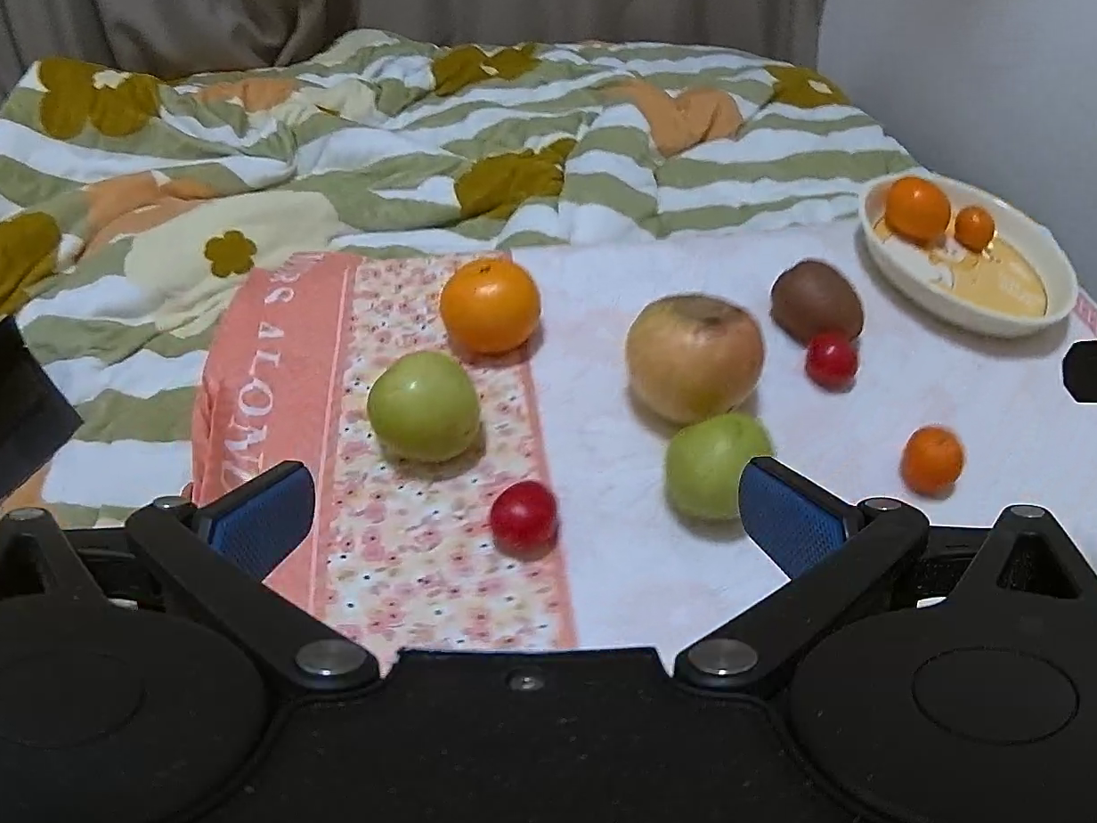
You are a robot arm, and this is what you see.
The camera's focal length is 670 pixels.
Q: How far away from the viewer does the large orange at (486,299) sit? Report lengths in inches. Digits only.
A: 14.6
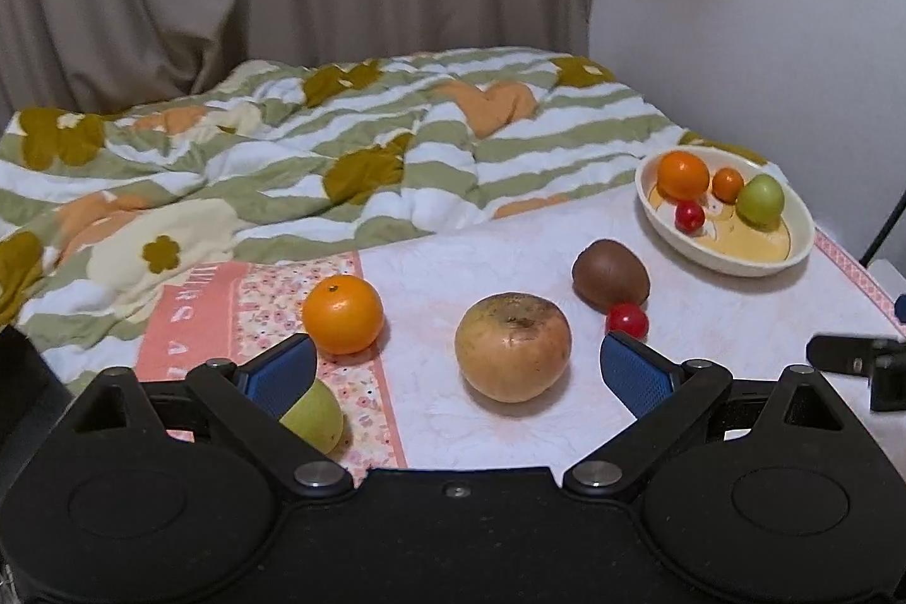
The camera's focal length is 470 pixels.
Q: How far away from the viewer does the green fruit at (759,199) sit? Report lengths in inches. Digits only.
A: 15.8
